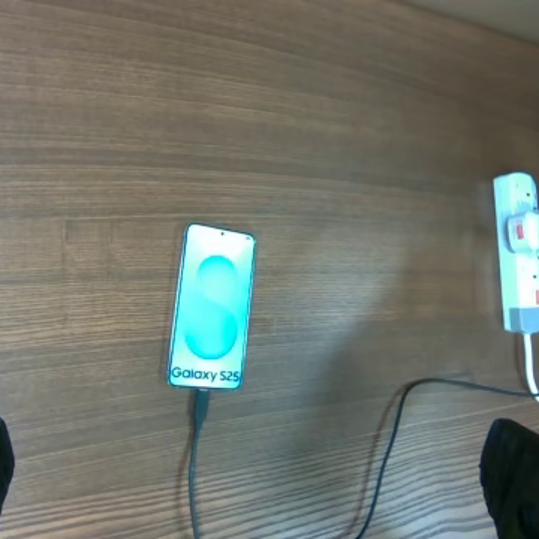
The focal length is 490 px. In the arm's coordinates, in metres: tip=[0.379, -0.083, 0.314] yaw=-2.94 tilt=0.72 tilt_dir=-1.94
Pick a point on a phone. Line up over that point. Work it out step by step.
Phone: pixel (217, 261)
Spot straight below the gripper: (77, 359)
Gap right in the image ≈ 0.118 m
Gap up in the image ≈ 0.088 m
Image right, in the arm's axes = (cos(yaw), sin(yaw)) = (cos(-2.94), sin(-2.94)) = (-0.980, -0.200)
Image up, in the arm's axes = (-sin(yaw), cos(yaw)) = (0.200, -0.980)
Move = gap right × image right + gap up × image up = 0.118 × (-0.980, -0.200) + 0.088 × (0.200, -0.980) = (-0.098, -0.110) m
Target = tip + move = (0.379, -0.083) + (-0.098, -0.110) = (0.281, -0.193) m
Distance to move = √((-0.098)² + (-0.110)²) = 0.147 m
Lined up already (within 0.02 m)? 0.147 ≥ 0.02, so no
